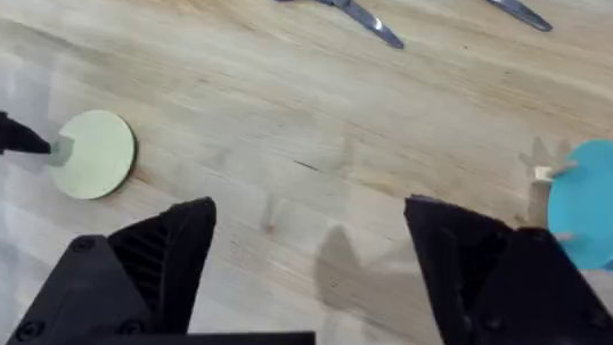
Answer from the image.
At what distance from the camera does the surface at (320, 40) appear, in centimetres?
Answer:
Roughly 51.3 cm from the viewpoint.
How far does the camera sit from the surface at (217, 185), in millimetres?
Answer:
The depth is 497 mm.
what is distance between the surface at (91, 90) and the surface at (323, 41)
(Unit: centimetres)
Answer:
Roughly 31.2 cm in a straight line.
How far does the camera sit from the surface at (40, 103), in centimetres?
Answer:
56.5 cm.
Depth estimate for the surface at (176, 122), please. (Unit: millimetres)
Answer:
523 mm, roughly.
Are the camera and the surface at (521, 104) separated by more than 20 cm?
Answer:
yes
